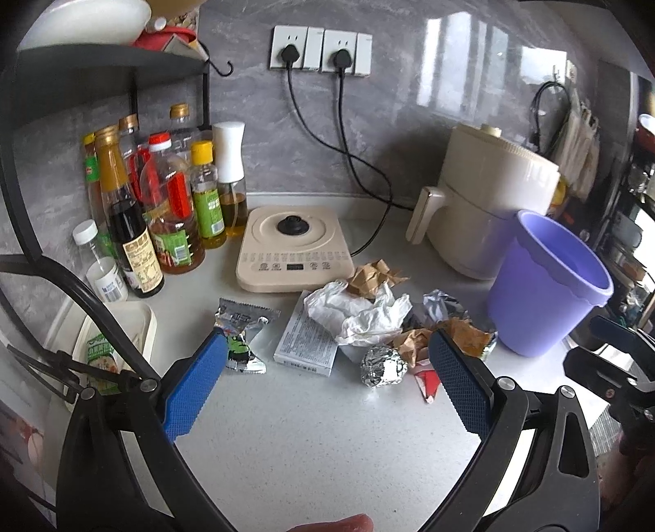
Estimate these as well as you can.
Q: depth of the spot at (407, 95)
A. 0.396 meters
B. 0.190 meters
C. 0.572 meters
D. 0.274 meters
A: A
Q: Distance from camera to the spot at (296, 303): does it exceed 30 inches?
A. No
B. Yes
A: A
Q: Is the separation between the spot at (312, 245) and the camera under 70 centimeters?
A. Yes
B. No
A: A
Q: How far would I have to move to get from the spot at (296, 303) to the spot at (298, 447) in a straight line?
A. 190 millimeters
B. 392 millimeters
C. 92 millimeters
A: A
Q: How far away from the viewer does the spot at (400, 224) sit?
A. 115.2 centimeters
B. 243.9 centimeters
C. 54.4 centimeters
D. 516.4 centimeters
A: C
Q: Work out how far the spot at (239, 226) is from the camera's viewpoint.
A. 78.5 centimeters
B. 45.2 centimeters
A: B
